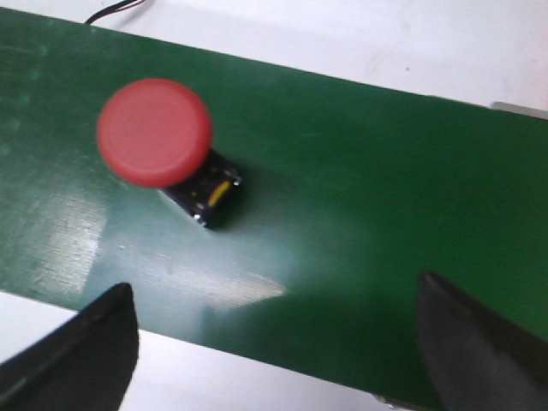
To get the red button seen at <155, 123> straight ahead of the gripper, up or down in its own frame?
Shift up.
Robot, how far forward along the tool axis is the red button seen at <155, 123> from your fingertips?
42mm from the fingertips.
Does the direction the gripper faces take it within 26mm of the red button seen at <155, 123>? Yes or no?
no
